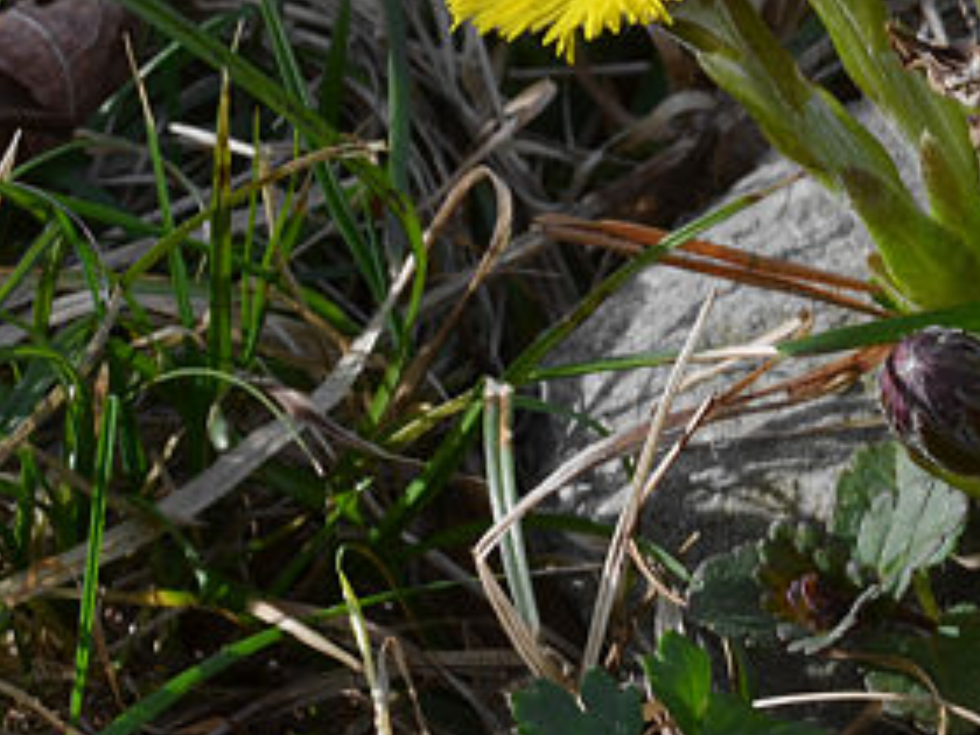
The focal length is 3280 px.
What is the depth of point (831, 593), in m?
0.293
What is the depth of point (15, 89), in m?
0.351
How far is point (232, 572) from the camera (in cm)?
32.0
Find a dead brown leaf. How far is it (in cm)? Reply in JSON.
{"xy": [61, 50], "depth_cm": 35.4}
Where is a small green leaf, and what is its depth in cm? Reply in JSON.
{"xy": [897, 516], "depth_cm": 29.3}
